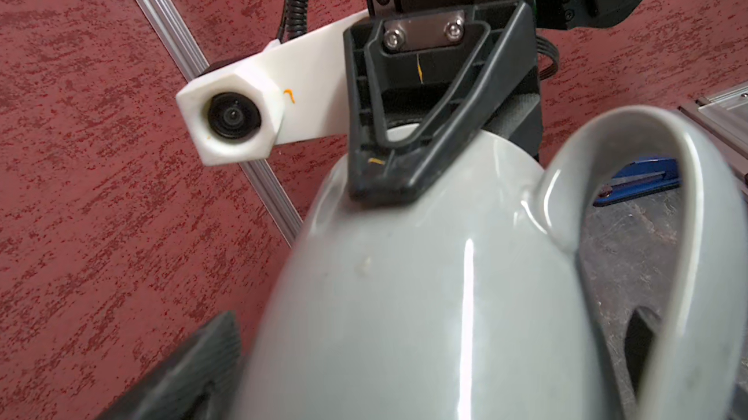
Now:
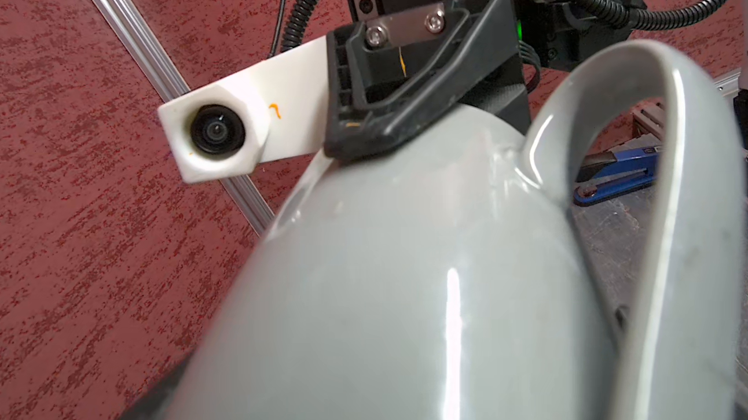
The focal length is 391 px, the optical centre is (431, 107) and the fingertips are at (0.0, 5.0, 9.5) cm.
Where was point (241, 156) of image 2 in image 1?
[257, 142]
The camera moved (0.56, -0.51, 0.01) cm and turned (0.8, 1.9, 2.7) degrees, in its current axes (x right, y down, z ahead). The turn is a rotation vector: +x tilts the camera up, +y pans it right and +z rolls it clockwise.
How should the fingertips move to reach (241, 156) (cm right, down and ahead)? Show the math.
Same point in image 1: (257, 142)
Lens distortion: small
Without the rotation = (257, 142) rotated by (-0.8, -1.9, -2.7) degrees = (243, 157)
Shift in x = 243 - 241 = 2 px, too small to triangulate
Depth ~ 15.6 cm
Right of the camera ~ -7.6 cm
Down from the camera ~ 1.8 cm
Offset = (right, down, depth) - fingertips = (-7.6, 1.8, 15.6) - (0.0, 5.0, 9.5) = (-7.6, -3.2, 6.1) cm
Is that point where the fingertips would close? no
